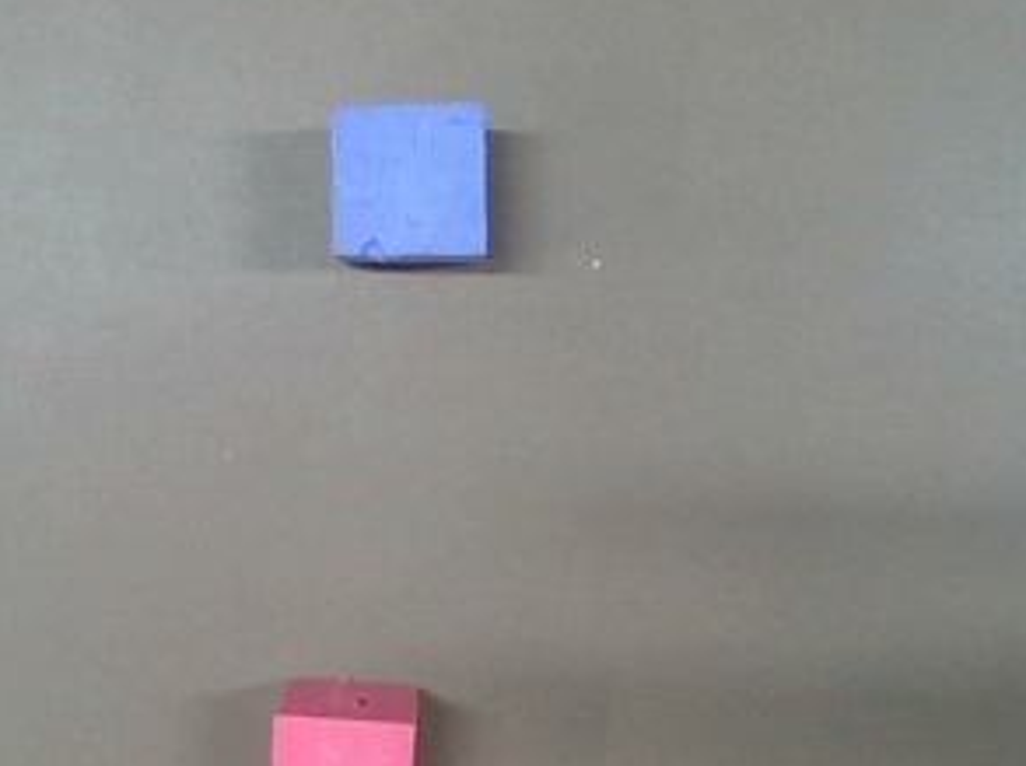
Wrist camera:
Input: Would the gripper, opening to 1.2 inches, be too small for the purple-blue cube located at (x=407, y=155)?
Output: yes
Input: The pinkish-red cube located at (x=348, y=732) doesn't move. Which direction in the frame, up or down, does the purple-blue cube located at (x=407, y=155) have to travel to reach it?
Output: down
